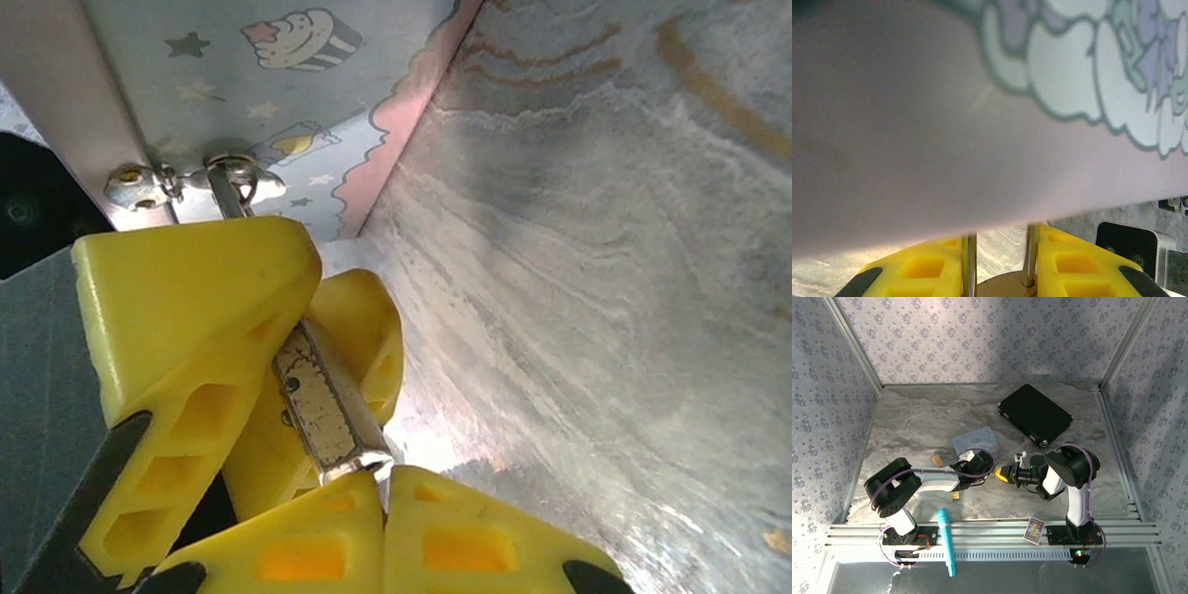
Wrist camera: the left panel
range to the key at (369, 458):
0.09m
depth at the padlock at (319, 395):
0.09m
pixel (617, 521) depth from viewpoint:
0.08m
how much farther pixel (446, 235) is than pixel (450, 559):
0.05m
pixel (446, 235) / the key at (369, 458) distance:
0.06m
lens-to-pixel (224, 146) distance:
0.12m
